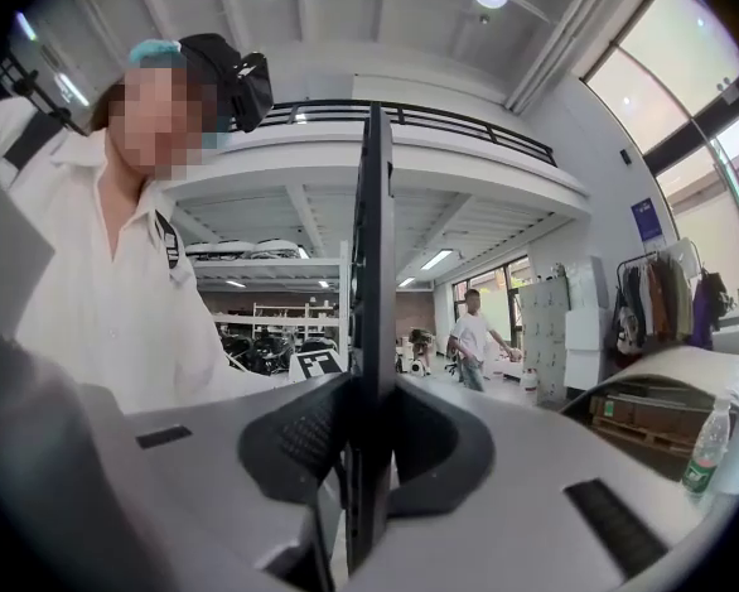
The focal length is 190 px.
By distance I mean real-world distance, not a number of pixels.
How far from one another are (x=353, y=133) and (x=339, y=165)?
33.5 centimetres

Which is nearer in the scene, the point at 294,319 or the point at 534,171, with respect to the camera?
the point at 294,319

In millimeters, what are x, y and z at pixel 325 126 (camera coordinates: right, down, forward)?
(-380, -1456, 1271)

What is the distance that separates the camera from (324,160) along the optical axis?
133.1 centimetres

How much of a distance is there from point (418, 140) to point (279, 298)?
568.0 centimetres

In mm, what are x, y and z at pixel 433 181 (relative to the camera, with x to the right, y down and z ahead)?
(583, -1034, 1504)

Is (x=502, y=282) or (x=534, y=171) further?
(x=502, y=282)

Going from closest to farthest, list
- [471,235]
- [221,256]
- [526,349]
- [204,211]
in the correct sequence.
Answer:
[221,256]
[204,211]
[526,349]
[471,235]

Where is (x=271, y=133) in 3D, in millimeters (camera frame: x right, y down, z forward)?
(-874, -1425, 1232)

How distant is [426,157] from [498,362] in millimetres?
4004

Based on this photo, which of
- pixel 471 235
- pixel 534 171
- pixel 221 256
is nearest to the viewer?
pixel 221 256

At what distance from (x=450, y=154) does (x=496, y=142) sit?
1166 millimetres

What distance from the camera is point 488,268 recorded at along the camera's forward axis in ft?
13.934

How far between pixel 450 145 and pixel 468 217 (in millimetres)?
1489

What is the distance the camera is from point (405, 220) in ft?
8.996

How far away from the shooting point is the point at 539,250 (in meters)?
2.617

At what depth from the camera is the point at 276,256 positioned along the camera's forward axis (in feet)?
4.282

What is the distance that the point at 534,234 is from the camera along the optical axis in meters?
2.628

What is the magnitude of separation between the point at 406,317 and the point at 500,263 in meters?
2.981

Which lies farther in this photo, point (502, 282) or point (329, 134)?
point (502, 282)

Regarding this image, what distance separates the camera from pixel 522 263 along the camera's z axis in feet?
11.038

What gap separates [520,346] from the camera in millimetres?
3417

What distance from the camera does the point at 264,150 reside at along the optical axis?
128.9 centimetres
